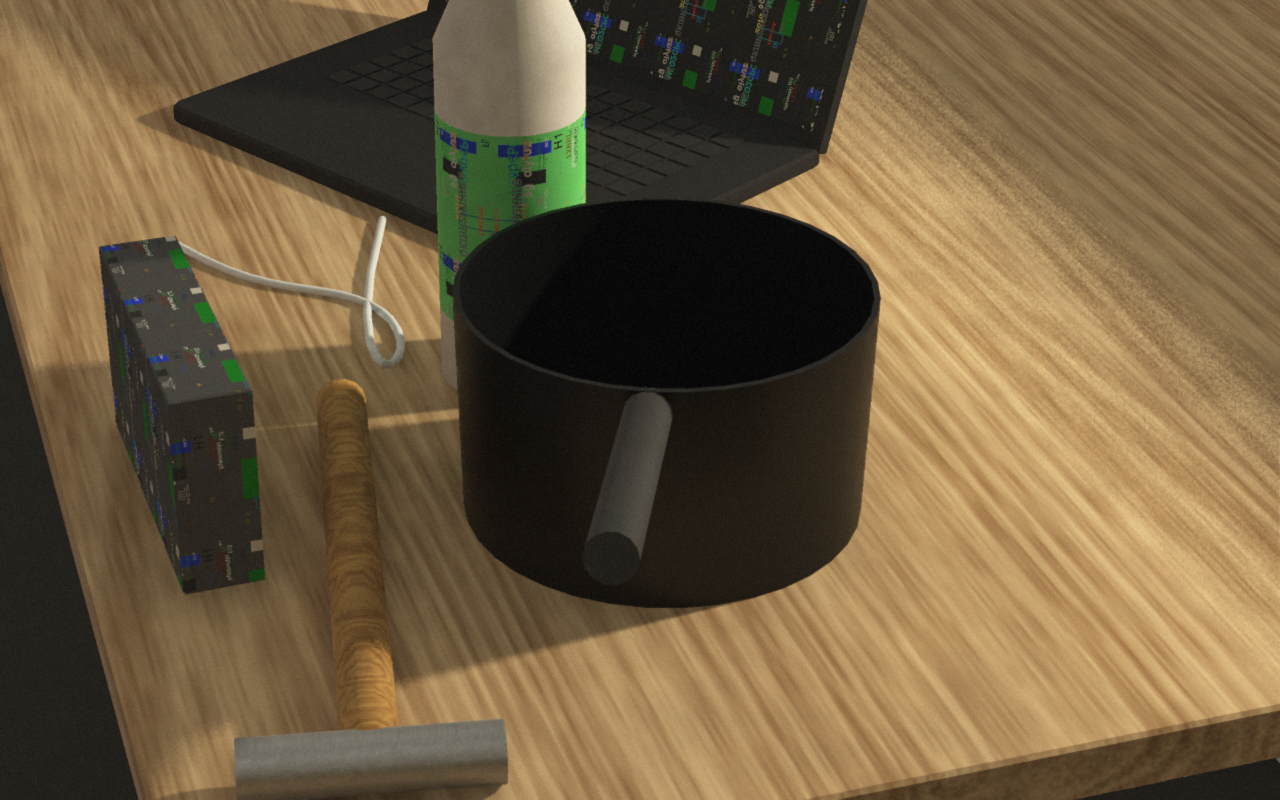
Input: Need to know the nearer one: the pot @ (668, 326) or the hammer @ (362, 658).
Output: The hammer
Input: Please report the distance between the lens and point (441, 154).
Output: About 4.4 feet
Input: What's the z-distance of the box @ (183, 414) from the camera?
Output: About 3.8 feet
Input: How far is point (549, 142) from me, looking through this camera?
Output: About 4.3 feet
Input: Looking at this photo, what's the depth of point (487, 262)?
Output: About 4.2 feet
